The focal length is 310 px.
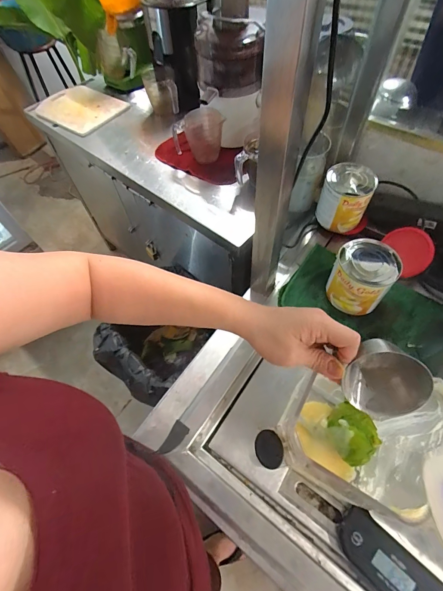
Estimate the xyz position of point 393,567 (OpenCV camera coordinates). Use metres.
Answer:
(0.226, 0.355, 0.430)

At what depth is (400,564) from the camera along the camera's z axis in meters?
0.430

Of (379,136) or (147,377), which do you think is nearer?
(379,136)

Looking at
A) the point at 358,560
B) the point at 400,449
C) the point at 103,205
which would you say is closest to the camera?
the point at 400,449

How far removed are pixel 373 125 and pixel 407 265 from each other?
0.286 meters

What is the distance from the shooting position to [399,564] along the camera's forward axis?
16.93 inches

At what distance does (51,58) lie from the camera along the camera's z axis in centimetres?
202.4

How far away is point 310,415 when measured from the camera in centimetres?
49.6

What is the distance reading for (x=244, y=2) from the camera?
575 mm

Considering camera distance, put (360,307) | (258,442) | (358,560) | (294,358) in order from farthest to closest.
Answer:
1. (360,307)
2. (358,560)
3. (258,442)
4. (294,358)

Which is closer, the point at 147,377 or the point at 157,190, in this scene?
the point at 157,190

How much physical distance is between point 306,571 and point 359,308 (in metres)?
0.389

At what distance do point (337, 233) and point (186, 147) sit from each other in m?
0.516

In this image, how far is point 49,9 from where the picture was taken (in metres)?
1.227

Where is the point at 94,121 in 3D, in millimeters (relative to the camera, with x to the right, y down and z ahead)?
(-421, -580, 972)

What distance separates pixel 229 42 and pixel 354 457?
82.1 cm

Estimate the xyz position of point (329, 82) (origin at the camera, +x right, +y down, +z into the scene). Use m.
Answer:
(0.107, -0.212, 0.288)

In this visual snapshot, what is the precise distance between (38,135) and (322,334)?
8.182 ft

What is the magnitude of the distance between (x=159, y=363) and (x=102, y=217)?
801mm

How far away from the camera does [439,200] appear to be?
2.053ft

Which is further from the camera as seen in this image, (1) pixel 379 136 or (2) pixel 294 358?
(1) pixel 379 136

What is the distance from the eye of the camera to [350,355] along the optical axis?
280mm

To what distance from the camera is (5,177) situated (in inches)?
88.15
